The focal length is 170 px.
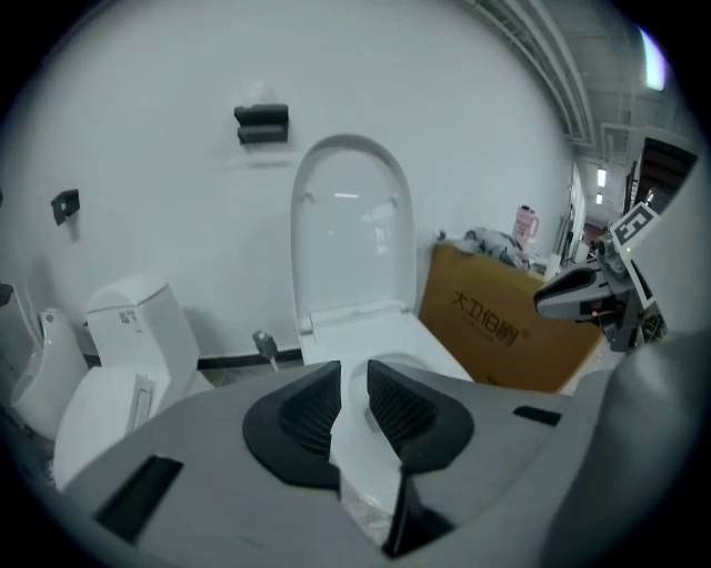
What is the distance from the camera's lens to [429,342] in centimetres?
44.4

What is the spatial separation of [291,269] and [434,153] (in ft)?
2.661

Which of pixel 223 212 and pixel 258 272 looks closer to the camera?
pixel 223 212

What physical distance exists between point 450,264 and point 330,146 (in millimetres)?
715

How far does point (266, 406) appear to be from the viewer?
0.178 ft

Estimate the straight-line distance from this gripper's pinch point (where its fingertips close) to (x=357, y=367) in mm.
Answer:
301

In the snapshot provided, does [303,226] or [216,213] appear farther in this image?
[216,213]

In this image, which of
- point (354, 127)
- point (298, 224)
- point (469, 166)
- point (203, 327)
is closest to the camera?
point (298, 224)

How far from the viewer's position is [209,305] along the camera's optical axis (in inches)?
23.94

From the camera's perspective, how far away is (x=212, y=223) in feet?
1.623

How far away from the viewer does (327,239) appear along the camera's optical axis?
17.65 inches

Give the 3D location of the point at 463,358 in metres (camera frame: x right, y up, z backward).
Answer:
(0.550, -0.391, -0.706)

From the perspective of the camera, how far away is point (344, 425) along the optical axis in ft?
0.828

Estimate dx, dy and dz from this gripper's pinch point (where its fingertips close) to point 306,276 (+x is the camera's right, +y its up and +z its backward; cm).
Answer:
(-14.1, 6.6, -34.2)

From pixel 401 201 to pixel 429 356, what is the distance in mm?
460

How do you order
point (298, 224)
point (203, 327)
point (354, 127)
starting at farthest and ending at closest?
point (203, 327) → point (354, 127) → point (298, 224)

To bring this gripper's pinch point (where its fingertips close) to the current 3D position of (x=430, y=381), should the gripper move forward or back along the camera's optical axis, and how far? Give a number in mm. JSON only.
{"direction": "back", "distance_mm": 36}

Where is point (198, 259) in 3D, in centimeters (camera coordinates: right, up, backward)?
(-62.2, 8.9, -52.2)

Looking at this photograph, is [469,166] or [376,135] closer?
[376,135]

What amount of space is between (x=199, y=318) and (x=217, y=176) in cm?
62.6

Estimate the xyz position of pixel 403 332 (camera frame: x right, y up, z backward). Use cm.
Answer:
(15.0, -15.5, -48.1)

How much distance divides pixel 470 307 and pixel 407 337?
427 millimetres

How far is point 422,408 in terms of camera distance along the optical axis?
0.061 meters

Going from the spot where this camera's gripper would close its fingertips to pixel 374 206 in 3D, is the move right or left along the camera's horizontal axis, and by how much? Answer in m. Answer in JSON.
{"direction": "right", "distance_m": 0.054}

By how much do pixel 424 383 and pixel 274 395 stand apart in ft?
0.233

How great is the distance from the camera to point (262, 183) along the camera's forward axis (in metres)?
0.502

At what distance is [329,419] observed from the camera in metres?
0.092
